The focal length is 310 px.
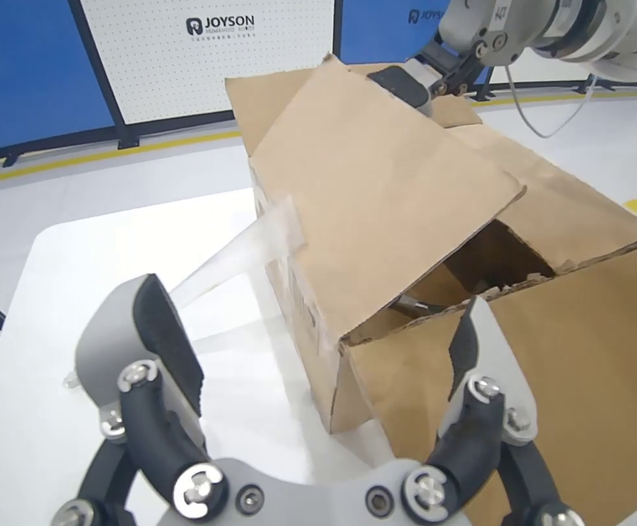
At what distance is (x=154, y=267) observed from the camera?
1.422 ft

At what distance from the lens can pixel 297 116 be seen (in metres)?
0.264

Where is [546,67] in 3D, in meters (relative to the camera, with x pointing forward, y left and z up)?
(2.809, -2.086, 1.793)

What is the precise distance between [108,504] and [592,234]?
34.9 centimetres

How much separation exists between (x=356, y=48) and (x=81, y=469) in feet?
8.676

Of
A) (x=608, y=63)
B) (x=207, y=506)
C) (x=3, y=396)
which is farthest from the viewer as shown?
(x=3, y=396)

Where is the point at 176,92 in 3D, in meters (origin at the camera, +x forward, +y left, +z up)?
(2.032, 0.933, 1.113)

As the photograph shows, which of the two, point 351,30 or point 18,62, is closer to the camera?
point 18,62

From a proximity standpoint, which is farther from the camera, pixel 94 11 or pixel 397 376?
pixel 94 11

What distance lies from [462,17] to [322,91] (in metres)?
0.105

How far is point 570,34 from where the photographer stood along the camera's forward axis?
0.204m

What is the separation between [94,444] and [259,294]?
232 mm

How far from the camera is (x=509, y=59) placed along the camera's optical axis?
212 millimetres

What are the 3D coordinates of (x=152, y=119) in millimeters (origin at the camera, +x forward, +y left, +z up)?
(2080, 1122, 968)

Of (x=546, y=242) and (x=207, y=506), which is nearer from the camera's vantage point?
(x=207, y=506)

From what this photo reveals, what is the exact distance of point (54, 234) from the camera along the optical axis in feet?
1.570

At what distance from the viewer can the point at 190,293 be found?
0.878 feet

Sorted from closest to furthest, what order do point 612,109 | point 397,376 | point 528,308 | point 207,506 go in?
point 207,506, point 397,376, point 528,308, point 612,109

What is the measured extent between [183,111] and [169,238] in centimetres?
203.3

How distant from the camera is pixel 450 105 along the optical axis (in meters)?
0.409

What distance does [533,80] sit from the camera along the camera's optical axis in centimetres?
285.1

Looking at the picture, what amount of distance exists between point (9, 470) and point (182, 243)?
32.4 cm

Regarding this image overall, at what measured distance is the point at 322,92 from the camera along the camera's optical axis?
0.822 feet
